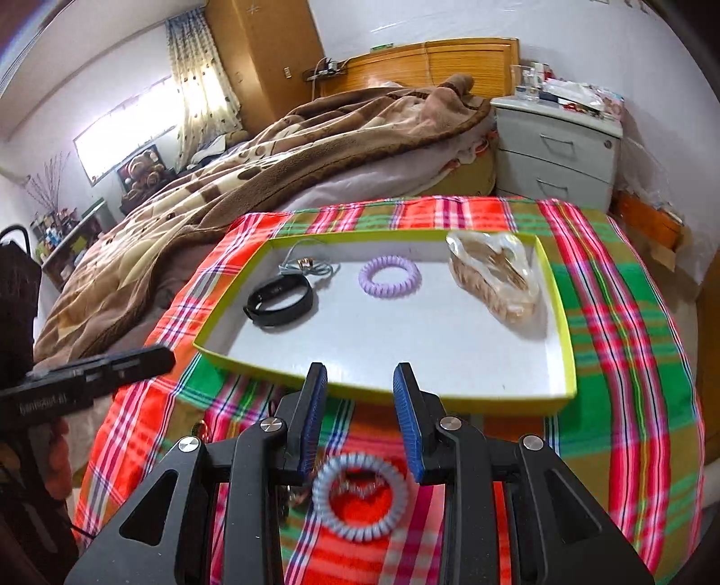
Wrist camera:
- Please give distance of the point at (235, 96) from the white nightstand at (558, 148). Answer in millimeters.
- 2461 mm.
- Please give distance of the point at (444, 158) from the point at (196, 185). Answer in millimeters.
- 906 mm.
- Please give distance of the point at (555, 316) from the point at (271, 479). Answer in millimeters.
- 190 mm.
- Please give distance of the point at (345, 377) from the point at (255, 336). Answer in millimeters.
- 99 mm.
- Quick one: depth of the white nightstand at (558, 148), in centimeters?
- 52.5 cm.
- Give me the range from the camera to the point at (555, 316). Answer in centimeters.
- 15.6 cm.
